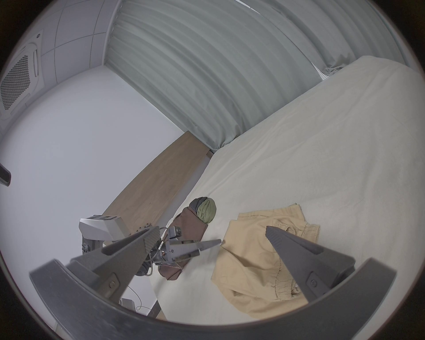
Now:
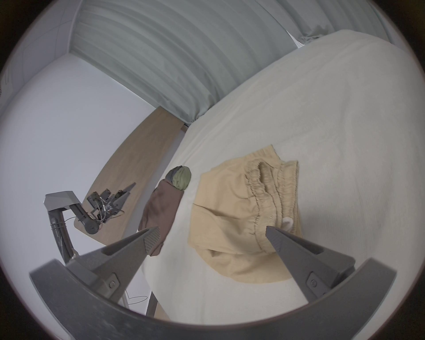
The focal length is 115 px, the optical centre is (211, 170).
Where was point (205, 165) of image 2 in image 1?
[232, 203]
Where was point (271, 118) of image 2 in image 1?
[300, 169]
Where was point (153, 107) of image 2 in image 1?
[182, 132]
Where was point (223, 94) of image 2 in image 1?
[249, 125]
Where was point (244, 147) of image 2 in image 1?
[272, 197]
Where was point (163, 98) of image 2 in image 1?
[192, 124]
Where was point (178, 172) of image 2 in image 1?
[203, 204]
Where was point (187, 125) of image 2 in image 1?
[212, 151]
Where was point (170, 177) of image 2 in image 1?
[195, 207]
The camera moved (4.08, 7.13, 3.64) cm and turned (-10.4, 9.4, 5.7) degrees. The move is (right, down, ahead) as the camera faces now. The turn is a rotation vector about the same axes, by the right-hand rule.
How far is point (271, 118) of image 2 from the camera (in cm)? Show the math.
Match in image 1: (300, 169)
Lens distortion: too large to triangulate
Depth by eye: about 31.0 cm
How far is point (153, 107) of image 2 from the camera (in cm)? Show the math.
Match in image 1: (182, 132)
Lens distortion: too large to triangulate
Depth by eye: about 123.4 cm
